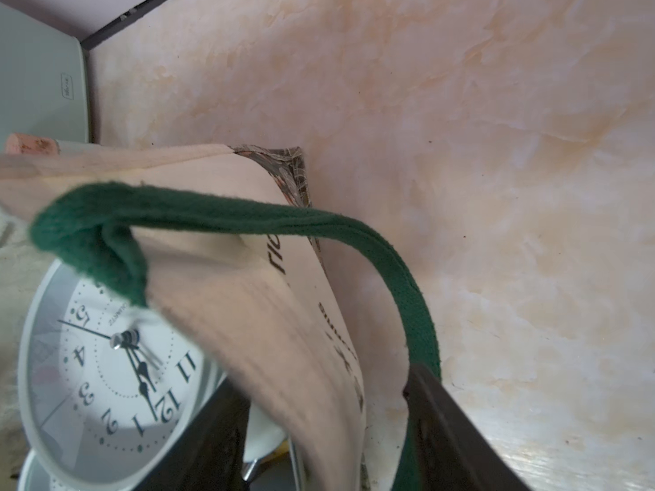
Seen from the wrist camera, the white round twin-bell alarm clock is offset from the fingertips by 0.10 m to the left.
Measured along the approach axis, the fingertips are short of the white round twin-bell alarm clock by 0.03 m.
